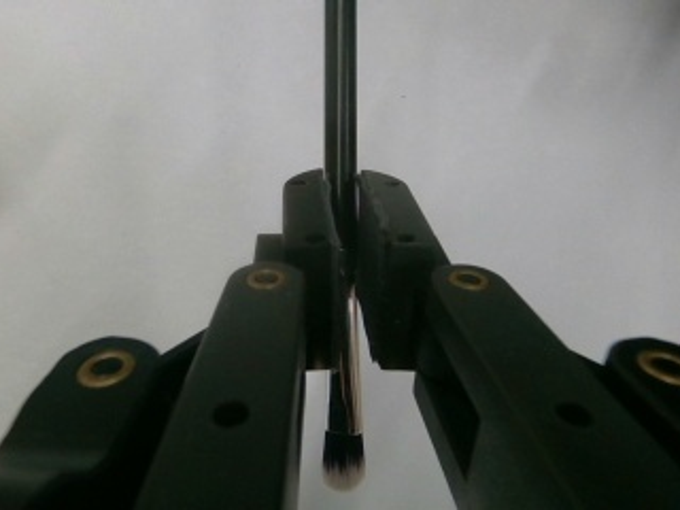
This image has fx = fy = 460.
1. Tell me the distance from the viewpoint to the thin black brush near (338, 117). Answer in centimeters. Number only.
11.2
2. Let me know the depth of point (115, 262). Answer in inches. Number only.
7.1
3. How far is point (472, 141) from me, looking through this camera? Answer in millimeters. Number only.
220
